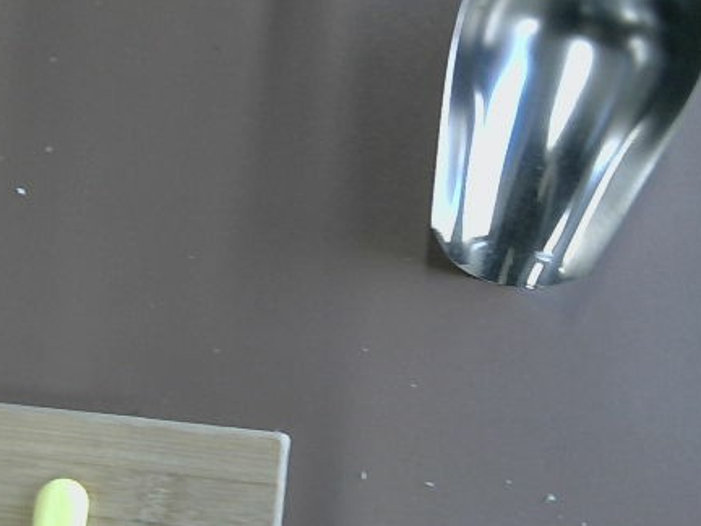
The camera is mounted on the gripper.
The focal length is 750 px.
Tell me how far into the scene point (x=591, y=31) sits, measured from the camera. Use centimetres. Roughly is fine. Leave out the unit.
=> 31
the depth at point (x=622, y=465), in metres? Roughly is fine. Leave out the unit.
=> 0.32
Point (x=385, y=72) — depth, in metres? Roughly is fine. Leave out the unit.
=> 0.34
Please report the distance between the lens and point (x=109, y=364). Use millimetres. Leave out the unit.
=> 335
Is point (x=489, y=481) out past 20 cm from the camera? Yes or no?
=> yes
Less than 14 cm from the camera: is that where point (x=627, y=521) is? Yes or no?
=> no
